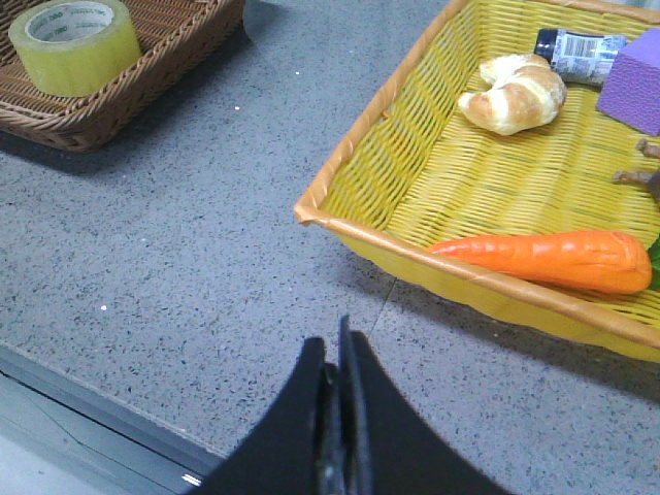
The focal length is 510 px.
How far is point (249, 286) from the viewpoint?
364mm

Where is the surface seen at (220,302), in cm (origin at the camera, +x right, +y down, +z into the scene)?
(-7.5, 4.7, 35.6)

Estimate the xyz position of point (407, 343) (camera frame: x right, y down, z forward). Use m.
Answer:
(0.053, 0.071, 0.333)

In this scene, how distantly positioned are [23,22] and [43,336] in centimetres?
32.6

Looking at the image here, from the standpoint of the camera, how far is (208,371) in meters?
0.322

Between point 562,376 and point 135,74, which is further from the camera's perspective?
point 135,74

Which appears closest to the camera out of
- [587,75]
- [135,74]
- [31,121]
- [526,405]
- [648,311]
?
[526,405]

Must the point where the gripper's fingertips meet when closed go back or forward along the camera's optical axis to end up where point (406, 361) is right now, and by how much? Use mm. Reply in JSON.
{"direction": "forward", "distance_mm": 208}

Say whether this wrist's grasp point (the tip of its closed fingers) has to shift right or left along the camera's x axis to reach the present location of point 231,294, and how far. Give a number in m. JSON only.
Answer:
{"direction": "left", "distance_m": 0.070}

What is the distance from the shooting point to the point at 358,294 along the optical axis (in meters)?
0.358

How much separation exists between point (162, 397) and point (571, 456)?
24.0cm

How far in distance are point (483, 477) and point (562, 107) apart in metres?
0.490

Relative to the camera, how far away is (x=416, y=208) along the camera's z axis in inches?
15.50

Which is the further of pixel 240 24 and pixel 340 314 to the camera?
pixel 240 24

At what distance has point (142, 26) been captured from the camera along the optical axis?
594 millimetres

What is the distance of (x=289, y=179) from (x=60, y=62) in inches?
9.35

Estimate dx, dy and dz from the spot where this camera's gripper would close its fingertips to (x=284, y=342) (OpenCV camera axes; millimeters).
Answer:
(-31, 39, 218)

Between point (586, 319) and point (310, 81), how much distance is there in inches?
14.74

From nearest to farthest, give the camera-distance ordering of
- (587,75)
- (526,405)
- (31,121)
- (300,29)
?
(526,405) → (31,121) → (587,75) → (300,29)

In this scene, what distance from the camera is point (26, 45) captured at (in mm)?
463

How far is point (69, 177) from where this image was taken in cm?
44.1

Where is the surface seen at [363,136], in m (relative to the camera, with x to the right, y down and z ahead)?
(0.027, -0.072, 0.369)

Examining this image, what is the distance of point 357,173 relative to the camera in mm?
354

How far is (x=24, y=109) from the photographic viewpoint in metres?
0.400

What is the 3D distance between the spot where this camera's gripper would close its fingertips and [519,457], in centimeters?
21.9

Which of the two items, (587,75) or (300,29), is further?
(300,29)

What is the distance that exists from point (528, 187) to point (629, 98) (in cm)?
13.3
